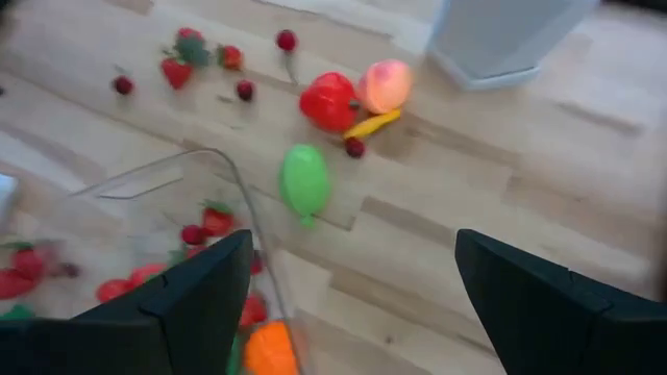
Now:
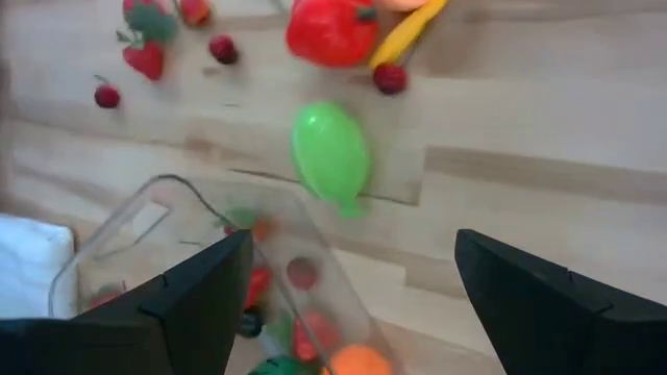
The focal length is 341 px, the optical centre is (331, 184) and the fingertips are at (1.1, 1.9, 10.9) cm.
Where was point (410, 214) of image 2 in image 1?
[343, 236]
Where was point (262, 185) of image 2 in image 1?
[243, 190]
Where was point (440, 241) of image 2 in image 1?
[361, 258]
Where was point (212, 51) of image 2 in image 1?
[237, 88]
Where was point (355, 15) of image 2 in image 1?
[348, 104]
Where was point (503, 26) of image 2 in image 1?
[427, 143]
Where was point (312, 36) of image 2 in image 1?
[319, 106]
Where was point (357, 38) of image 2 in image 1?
[345, 117]
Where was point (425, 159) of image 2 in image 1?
[362, 204]
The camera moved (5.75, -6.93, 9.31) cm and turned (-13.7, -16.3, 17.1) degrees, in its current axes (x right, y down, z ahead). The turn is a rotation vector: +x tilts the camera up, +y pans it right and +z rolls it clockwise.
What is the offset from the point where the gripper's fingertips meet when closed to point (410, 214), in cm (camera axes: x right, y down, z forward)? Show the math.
Match in image 1: (343, 236)
Lens distortion: small
Corrected for the turn = (343, 236) rotated by (13.7, 16.3, -17.1) degrees = (446, 134)
Parallax in y = 134 - 214 = -80 px
Pixels from centre = 134 - 184 = -50 px
Depth = (focal length * move down - pixels from centre * move ahead) / parallax = (341 * (-6.93) - (-50) * 9.31) / (-80) = (-2363.13 - (-465.5)) / (-80) = -1897.63 / (-80) = 23.7 cm
Right of the camera = (x - centre x) * depth / focal length = (410 - 331) * 23.7 / 341 = 5.5 cm
Down from the camera = (y - centre y) * depth / focal length = (214 - 184) * 23.7 / 341 = 2.1 cm
Offset = (right, down, depth) - fingertips = (5.5, 2.1, 23.7) - (1.1, 1.9, 10.9) = (4.4, 0.2, 12.8) cm
Would the fingertips close on that exact spot? no
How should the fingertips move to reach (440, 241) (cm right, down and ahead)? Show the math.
Match in image 1: (361, 258)
Lens distortion: small
Corrected for the turn = (361, 258) rotated by (13.7, 16.3, -17.1) degrees = (471, 151)
Parallax in y = 151 - 241 = -90 px
Pixels from centre = 151 - 184 = -33 px
Depth = (focal length * move down - pixels from centre * move ahead) / parallax = (341 * (-6.93) - (-33) * 9.31) / (-90) = (-2363.13 - (-307.23)) / (-90) = -2055.9 / (-90) = 22.8 cm
Right of the camera = (x - centre x) * depth / focal length = (440 - 331) * 22.8 / 341 = 7.3 cm
Down from the camera = (y - centre y) * depth / focal length = (241 - 184) * 22.8 / 341 = 3.8 cm
Offset = (right, down, depth) - fingertips = (7.3, 3.8, 22.8) - (1.1, 1.9, 10.9) = (6.2, 1.9, 11.9) cm
Would the fingertips close on that exact spot? no
